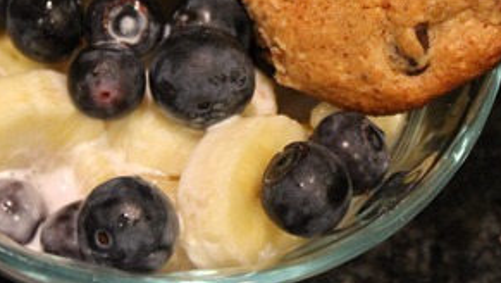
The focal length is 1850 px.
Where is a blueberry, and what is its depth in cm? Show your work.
Location: (200, 76)
Edge pixels: (148, 68), (253, 87)
Apparent span = √((253 - 148)² + (87 - 68)²) = 107 px
True span ≈ 1.7 cm
Depth = focal length · true span / apparent span = 1850 · 1.7 / 107 = 29.4 cm
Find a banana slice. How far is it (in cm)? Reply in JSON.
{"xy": [7, 130], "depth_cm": 30.6}
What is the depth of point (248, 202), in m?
0.301
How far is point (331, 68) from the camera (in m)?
0.307
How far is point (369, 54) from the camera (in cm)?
30.3
